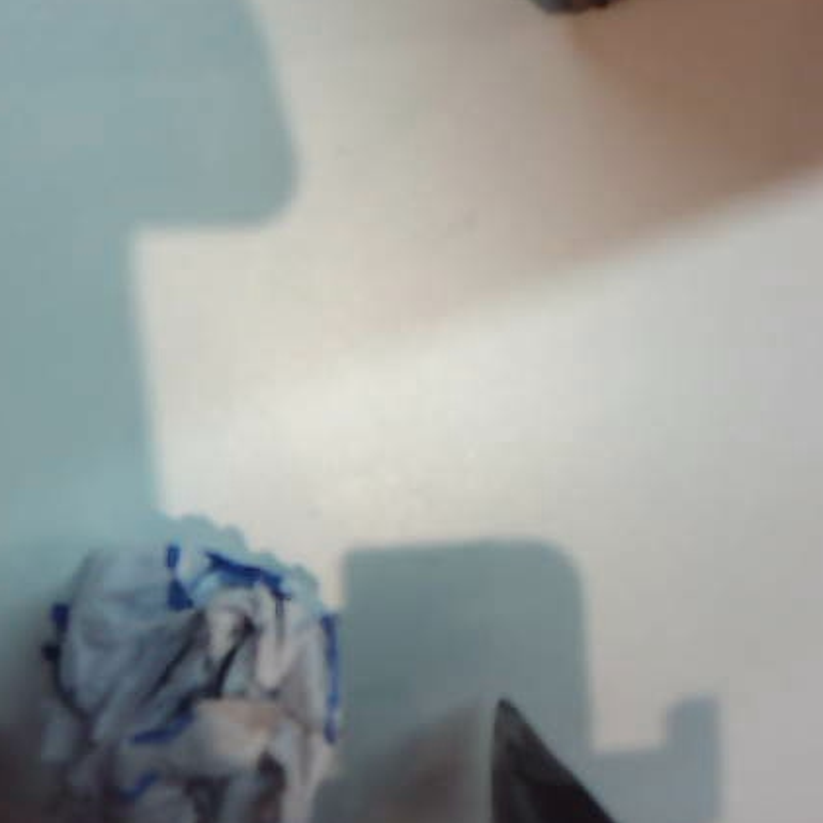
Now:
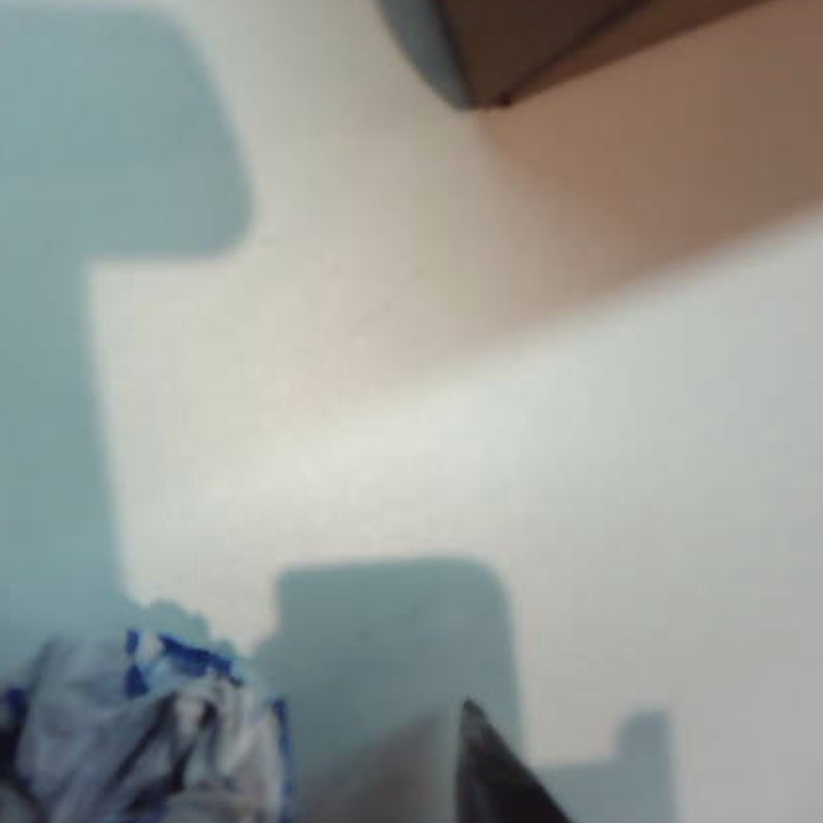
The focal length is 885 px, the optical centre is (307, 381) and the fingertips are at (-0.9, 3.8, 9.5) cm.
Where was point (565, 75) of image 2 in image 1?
out of view
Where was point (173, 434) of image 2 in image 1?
[217, 369]
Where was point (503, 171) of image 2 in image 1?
[593, 80]
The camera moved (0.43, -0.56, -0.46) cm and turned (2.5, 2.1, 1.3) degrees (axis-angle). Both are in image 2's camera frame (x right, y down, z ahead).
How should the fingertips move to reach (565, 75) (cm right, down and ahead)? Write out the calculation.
Same point in image 1: out of view, so can't triangulate
Estimated depth ≈ 10.4 cm
Right of the camera = (x - centre x) * depth / focal length = (565 - 307) * 10.4 / 885 = 3.0 cm
Down from the camera = (y - centre y) * depth / focal length = (75 - 381) * 10.4 / 885 = -3.6 cm
From the fingertips = (right, down, depth) - fingertips = (3.0, -3.6, 10.4) - (-0.9, 3.8, 9.5) = (3.9, -7.4, 0.9) cm
Would closing now pinch that exact spot? no
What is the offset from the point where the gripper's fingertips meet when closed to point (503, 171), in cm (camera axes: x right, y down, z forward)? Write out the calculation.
Same point in image 1: (593, 80)
Lens distortion: small
Corrected for the turn = (593, 80) rotated by (-2.5, -2.1, -1.3) degrees = (548, 120)
Disparity in y = 120 - 171 = -51 px
Pixels from centre = 120 - 381 = -261 px
Depth = (focal length * move down - pixels from centre * move ahead) / disparity = (885 * (-0.56) - (-261) * (-0.46)) / (-51) = (-495.6 - 120.06) / (-51) = -615.66 / (-51) = 12.1 cm
Right of the camera = (x - centre x) * depth / focal length = (503 - 307) * 12.1 / 885 = 2.7 cm
Down from the camera = (y - centre y) * depth / focal length = (171 - 381) * 12.1 / 885 = -2.9 cm
From the fingertips = (right, down, depth) - fingertips = (2.7, -2.9, 12.1) - (-0.9, 3.8, 9.5) = (3.6, -6.7, 2.6) cm
Would closing now pinch that exact spot? no
